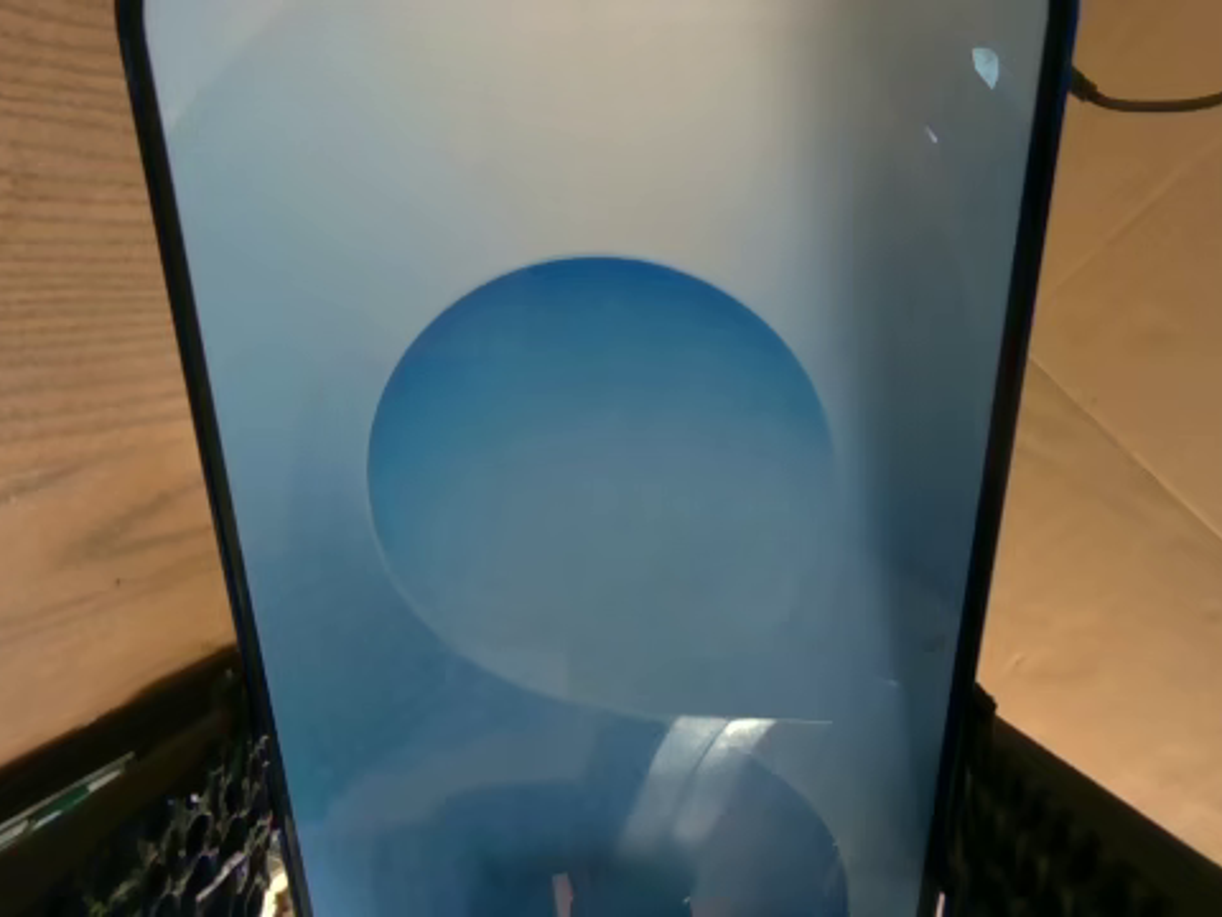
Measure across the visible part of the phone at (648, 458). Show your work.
Real size: about 7.7 cm
Opposite edges: (204, 458), (1006, 458)
Size in pixels = 1006 - 204 = 802 px
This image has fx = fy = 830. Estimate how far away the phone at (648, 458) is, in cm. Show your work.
Depth = focal length * real size / size in pixels = 830 * 7.7 / 802 = 8.0 cm
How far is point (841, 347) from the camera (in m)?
0.08
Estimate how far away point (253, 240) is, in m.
0.07
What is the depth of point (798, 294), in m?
0.07
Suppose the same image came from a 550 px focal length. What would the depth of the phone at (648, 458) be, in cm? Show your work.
Depth = focal length * real size / size in pixels = 550 * 7.7 / 802 = 5.3 cm
